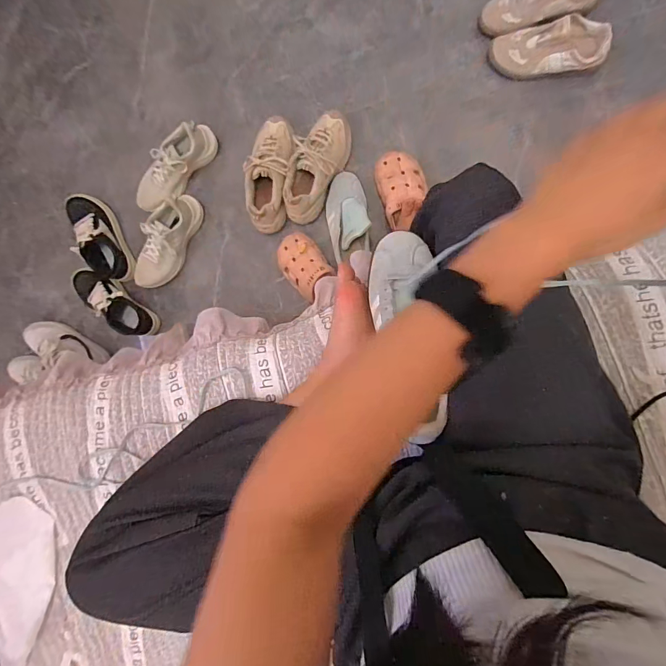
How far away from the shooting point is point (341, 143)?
88.1 cm

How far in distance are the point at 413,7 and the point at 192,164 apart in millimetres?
643

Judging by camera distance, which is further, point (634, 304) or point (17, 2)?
point (17, 2)

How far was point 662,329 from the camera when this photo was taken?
44.0 cm

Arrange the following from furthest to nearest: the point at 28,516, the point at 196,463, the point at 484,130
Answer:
the point at 484,130 → the point at 28,516 → the point at 196,463

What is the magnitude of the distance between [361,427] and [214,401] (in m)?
0.371

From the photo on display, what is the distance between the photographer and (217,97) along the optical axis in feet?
3.033

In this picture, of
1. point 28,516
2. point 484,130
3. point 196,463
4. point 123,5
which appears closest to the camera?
point 196,463

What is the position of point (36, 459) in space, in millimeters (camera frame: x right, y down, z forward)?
(-426, 182, 537)

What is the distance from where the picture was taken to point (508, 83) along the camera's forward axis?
2.762 feet

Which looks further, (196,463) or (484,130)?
(484,130)

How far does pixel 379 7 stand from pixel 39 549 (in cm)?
125.5

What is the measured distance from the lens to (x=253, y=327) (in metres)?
0.605

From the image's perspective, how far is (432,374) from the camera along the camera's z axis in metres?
0.209

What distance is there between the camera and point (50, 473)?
53.3 cm

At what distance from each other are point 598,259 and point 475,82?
618mm

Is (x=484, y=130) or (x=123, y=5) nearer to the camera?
(x=484, y=130)

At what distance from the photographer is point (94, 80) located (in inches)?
38.29

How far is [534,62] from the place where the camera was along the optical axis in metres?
0.810

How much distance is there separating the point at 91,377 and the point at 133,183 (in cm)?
62.7

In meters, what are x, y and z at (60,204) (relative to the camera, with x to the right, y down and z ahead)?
(-0.755, -0.355, 1.034)

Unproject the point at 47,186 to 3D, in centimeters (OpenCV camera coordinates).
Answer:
(-78.6, -40.3, 103.0)

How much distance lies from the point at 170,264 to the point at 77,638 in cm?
74.2
